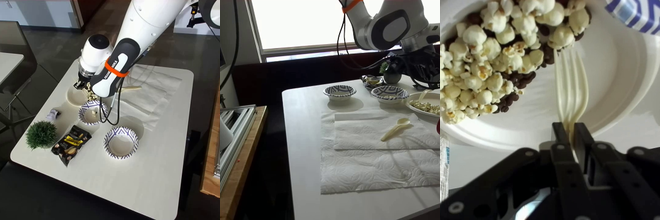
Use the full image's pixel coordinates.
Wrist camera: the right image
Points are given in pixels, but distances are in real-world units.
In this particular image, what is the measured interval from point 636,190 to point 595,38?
0.138m

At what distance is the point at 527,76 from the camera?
0.663ft

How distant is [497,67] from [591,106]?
0.414 feet

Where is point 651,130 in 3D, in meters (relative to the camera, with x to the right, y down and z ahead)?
(0.143, 0.029, 0.334)

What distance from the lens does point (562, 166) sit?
4.02 inches

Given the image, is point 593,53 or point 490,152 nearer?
point 593,53

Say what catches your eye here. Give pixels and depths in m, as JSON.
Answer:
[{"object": "popcorn", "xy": [476, 80], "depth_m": 0.176}, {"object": "white plate", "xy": [515, 129], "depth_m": 0.280}, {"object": "cream plastic fork", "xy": [571, 88], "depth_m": 0.173}]

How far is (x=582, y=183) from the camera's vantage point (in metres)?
0.091

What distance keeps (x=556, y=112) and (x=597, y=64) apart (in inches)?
3.11

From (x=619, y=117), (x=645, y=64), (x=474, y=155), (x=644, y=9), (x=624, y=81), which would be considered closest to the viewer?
(x=644, y=9)

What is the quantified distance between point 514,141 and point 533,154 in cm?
17.3

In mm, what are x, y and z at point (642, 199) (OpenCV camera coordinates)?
(32, 31, 82)

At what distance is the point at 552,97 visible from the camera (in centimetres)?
24.6

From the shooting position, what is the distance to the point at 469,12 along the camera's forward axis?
14.4 centimetres

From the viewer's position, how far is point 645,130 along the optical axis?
33.2cm

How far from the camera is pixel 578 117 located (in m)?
0.171

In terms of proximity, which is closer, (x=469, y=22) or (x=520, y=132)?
(x=469, y=22)

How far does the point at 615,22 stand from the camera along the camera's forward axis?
0.578ft
